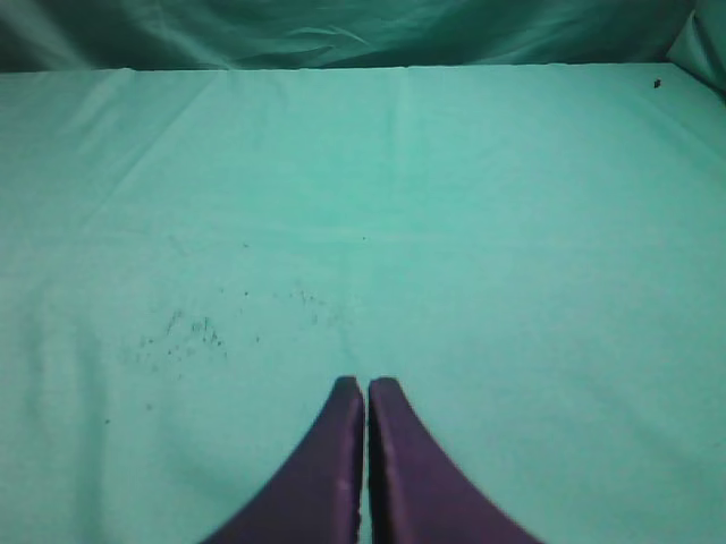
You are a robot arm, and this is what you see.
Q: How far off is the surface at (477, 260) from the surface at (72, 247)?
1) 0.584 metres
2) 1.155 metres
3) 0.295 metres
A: 3
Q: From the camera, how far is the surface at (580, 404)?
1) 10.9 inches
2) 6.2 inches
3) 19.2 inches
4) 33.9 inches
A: 1
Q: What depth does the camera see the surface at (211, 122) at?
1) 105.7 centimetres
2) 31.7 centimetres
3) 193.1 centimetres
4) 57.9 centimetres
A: 4
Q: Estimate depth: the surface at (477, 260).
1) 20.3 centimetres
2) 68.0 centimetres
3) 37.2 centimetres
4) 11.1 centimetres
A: 3
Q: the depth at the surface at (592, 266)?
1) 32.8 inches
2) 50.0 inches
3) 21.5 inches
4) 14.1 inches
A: 4
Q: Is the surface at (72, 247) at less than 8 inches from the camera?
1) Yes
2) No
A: 2
